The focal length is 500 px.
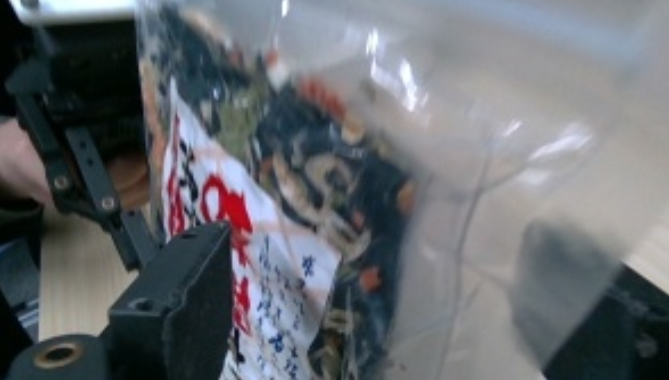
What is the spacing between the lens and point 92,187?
0.222m

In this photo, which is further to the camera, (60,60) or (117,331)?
(60,60)

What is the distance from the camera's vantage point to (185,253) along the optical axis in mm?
86

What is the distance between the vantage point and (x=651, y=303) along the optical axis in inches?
2.75

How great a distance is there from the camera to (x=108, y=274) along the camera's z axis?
35.6 cm

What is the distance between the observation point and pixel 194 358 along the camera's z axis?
0.076 m

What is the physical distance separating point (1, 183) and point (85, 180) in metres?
0.150

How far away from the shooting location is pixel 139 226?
8.41 inches

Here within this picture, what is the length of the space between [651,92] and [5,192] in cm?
44.9

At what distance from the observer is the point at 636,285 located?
0.074m

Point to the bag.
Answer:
(301, 194)

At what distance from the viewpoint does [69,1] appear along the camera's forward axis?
0.689ft

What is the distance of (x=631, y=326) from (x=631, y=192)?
10.19 inches

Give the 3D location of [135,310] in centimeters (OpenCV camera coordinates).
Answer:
(-2.7, 1.7, 6.7)

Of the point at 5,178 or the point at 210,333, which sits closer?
the point at 210,333

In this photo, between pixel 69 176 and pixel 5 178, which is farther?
pixel 5 178

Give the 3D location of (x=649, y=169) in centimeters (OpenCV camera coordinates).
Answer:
(19.0, -1.2, 30.1)

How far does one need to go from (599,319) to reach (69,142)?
0.236 meters
